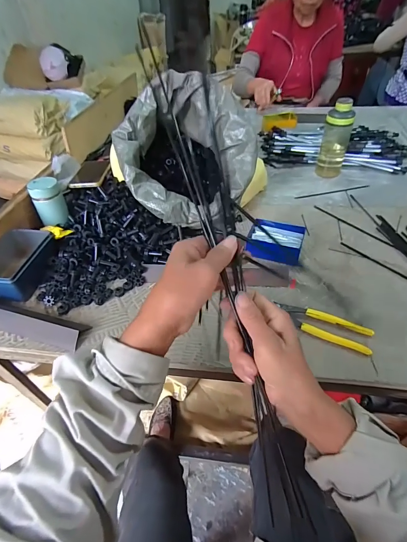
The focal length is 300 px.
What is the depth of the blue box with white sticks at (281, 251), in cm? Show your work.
Edge pixels: (247, 235), (301, 247)
True span ≈ 11.4 cm
Span in the image = √((301 - 247)² + (247 - 235)²) = 55 px
Depth = focal length · true span / span in the image = 300 · 11.4 / 55 = 62.2 cm
